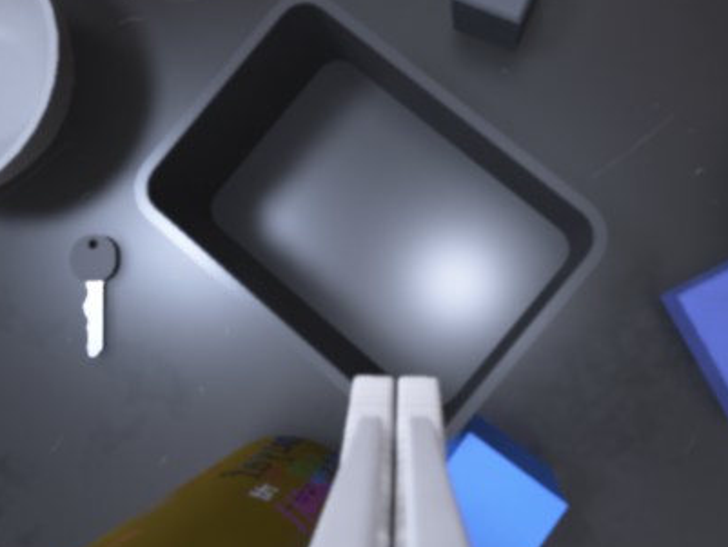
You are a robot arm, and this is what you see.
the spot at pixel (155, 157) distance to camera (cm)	18
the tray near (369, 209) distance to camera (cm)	21
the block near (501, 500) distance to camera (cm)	16
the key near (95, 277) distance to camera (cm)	23
